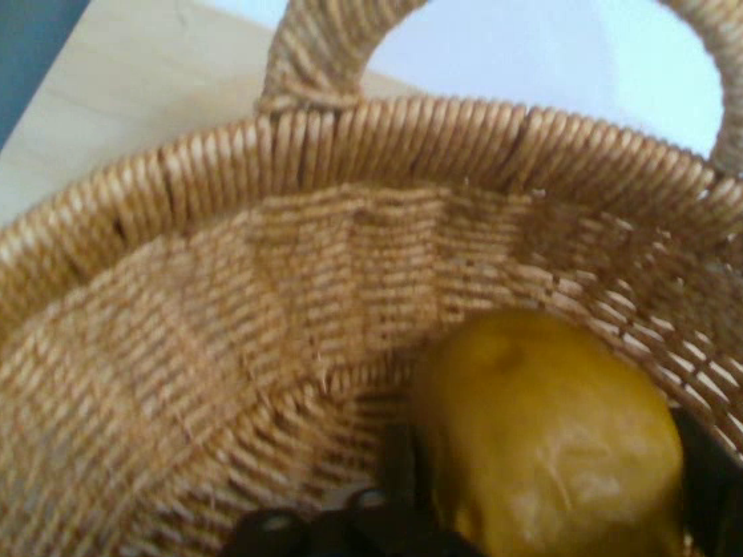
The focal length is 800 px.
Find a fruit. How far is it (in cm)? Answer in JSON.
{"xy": [545, 439], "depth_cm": 14.8}
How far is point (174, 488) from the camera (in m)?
0.20
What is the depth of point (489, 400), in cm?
15.6
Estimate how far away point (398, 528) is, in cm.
12.2
